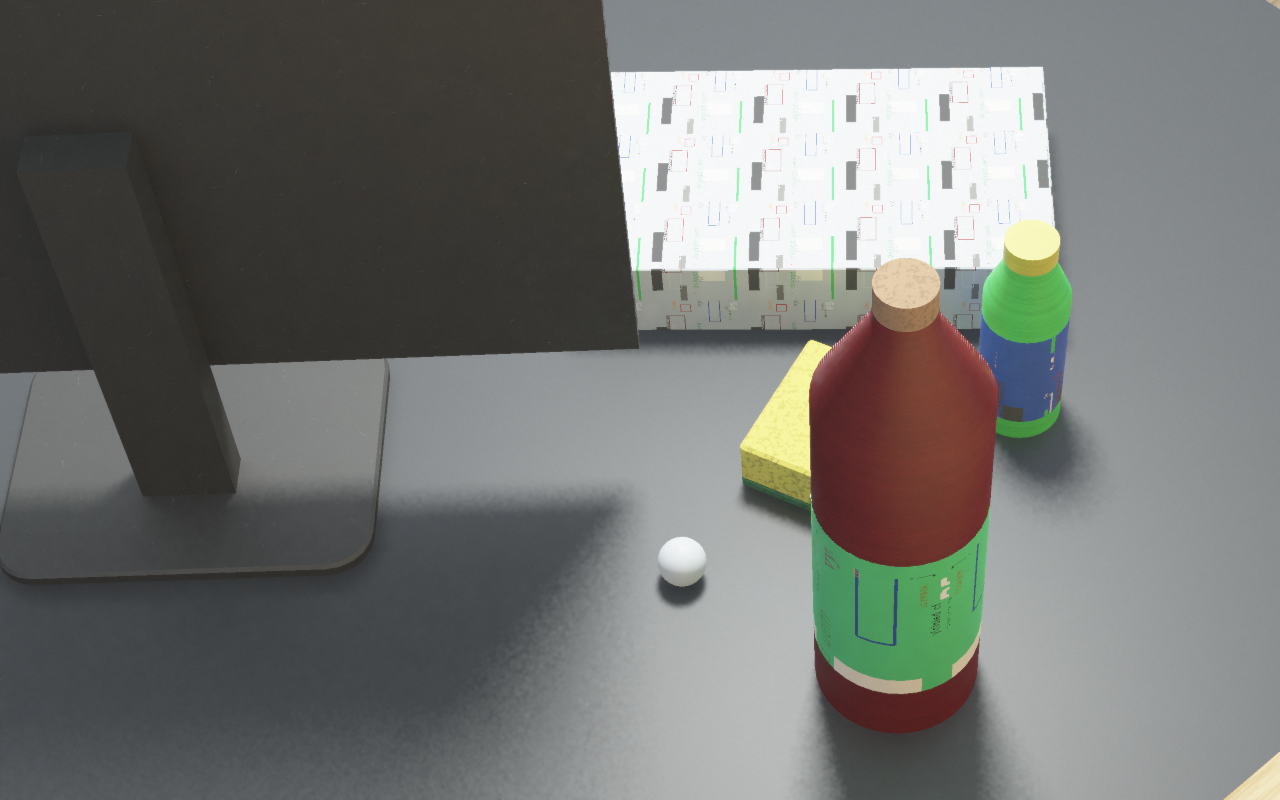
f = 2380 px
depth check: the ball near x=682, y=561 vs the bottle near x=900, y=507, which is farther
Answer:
That would be the ball.
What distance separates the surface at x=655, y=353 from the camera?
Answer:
Close to 1.44 m.
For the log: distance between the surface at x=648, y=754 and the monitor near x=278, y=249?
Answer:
Just about 0.33 m.
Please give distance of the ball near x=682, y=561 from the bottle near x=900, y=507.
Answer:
It's about 0.23 m.
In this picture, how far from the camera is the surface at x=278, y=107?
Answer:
Maybe 1.18 m.
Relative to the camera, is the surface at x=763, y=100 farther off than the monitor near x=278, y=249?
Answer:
yes
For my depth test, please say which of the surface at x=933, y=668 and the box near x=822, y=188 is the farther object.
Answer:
the box near x=822, y=188
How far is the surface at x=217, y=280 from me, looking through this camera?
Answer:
Its depth is about 1.28 m.
